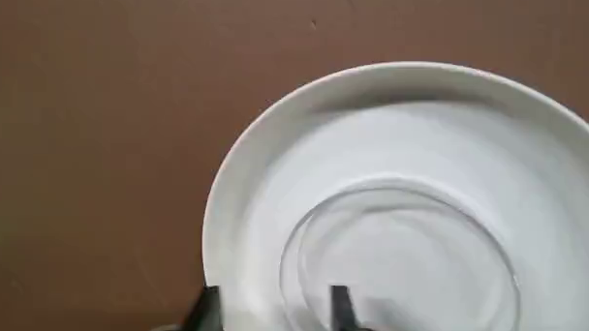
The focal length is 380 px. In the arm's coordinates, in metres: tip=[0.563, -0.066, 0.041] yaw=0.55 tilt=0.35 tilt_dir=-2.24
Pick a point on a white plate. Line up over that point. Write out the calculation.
White plate: pixel (467, 135)
Going straight down, the gripper lands at: (302, 265)
Offset right in the image: about 0.070 m
Offset up in the image: about 0.068 m
Image right, in the arm's axes = (cos(yaw), sin(yaw)) = (cos(0.55), sin(0.55)) = (0.853, 0.523)
Image up, in the arm's axes = (-sin(yaw), cos(yaw)) = (-0.523, 0.853)
Move = offset right * image right + offset up * image up = 0.070 * (0.853, 0.523) + 0.068 * (-0.523, 0.853) = (0.024, 0.095) m
New position = tip + move = (0.563, -0.066) + (0.024, 0.095) = (0.587, 0.029) m
Distance to move = sqrt(0.024^2 + 0.095^2) = 0.098 m
Already lined up (within 0.02 m)? 0.098 >= 0.02, so no
